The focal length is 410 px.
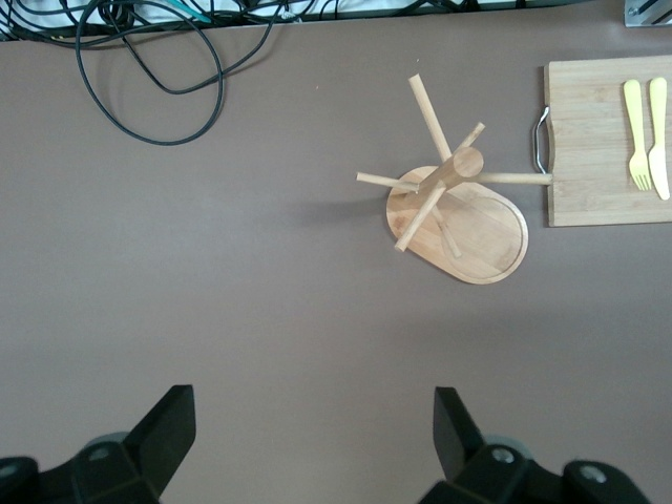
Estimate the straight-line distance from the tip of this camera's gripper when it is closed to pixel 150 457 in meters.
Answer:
0.065

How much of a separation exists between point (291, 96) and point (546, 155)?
15.36 inches

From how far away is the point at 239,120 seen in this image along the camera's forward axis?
614mm

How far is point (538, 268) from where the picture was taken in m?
0.609

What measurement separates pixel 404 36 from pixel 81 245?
587 millimetres

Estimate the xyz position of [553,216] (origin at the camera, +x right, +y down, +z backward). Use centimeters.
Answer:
(31.3, -5.8, -59.1)

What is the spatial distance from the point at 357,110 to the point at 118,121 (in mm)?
365

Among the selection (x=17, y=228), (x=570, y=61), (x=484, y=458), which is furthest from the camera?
(x=17, y=228)

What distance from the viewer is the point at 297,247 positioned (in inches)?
24.29

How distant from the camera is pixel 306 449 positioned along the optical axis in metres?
0.624

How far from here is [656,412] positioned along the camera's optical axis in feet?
2.003

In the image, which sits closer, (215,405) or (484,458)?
(484,458)

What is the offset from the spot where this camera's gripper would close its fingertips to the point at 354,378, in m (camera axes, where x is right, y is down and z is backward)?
(0.033, 0.124, -0.456)

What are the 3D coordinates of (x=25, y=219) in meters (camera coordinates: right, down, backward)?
(-0.486, -0.057, -0.625)

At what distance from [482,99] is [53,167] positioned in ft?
2.176

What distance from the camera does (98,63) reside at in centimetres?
61.6

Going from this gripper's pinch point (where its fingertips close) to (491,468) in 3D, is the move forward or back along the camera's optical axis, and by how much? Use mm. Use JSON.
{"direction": "back", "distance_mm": 65}

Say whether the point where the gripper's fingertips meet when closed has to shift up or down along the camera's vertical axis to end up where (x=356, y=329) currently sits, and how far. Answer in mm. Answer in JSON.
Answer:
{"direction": "down", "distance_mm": 48}

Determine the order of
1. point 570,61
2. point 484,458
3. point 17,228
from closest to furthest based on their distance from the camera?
point 484,458, point 570,61, point 17,228

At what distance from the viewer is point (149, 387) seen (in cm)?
62.8

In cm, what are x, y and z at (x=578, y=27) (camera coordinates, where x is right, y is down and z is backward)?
(35.4, -33.9, -59.8)

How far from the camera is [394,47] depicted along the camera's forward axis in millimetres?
606

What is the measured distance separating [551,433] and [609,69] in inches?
21.43

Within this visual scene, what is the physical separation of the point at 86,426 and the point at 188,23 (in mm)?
639

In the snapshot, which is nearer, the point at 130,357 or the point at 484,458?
the point at 484,458

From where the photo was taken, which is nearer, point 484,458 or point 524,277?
point 484,458

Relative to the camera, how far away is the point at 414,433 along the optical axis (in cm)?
62.0
